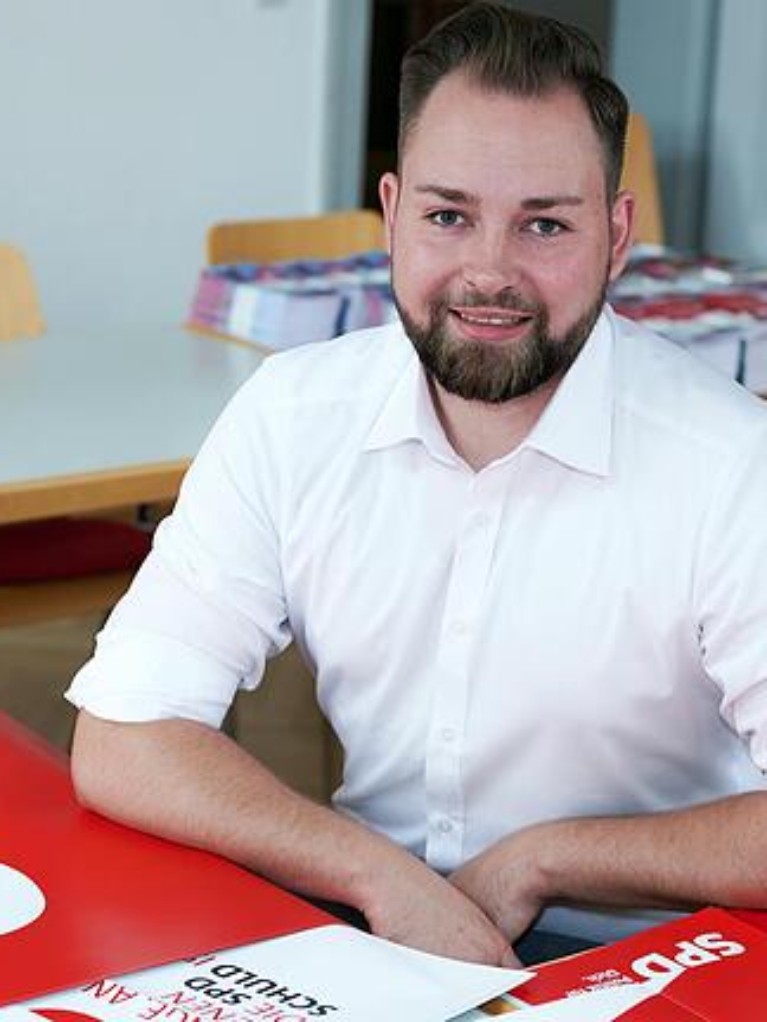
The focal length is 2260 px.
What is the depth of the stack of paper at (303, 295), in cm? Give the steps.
Edges: (187, 313), (390, 296)
Actual size ≈ 30.1 cm
Apparent size = √((390 - 187)² + (313 - 296)²) = 204 px
Depth = focal length × actual size / apparent size = 2260 × 30.1 / 204 = 333.5 cm
